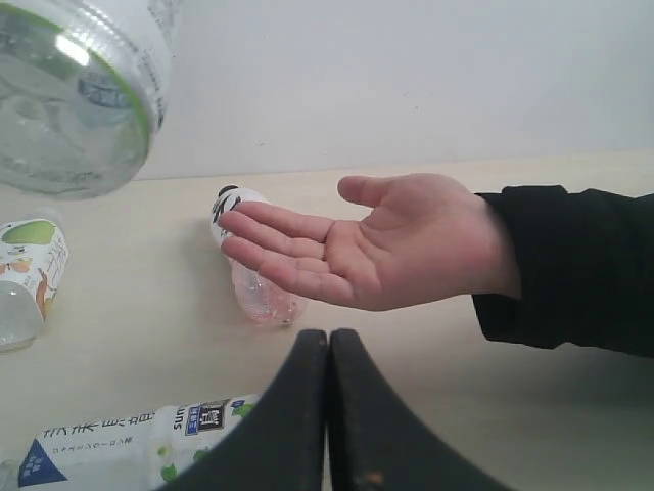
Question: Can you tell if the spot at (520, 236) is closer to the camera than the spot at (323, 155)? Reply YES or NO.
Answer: YES

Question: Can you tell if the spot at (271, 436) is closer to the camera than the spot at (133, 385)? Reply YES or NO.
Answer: YES

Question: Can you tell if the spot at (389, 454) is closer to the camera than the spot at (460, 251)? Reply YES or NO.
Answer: YES

